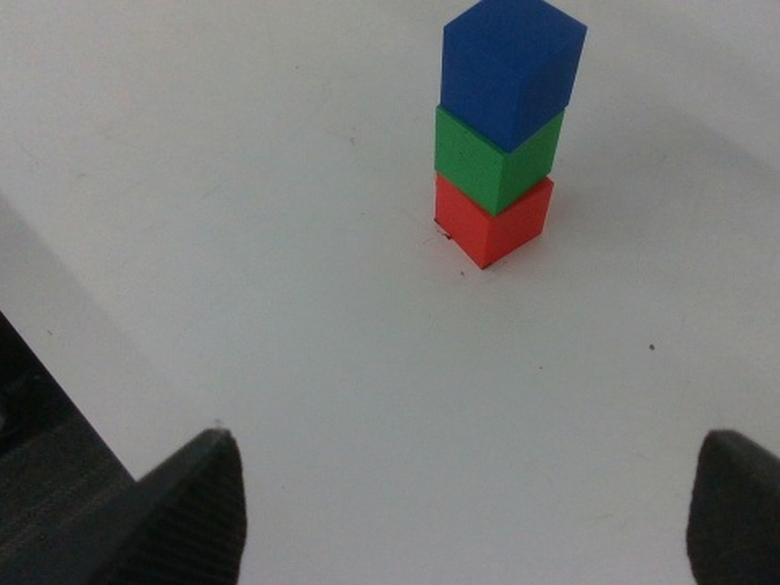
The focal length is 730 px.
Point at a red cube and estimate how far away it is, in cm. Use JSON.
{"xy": [494, 220], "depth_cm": 42.4}
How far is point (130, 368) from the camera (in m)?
0.423
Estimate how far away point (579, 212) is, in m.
0.487
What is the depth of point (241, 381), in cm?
42.0
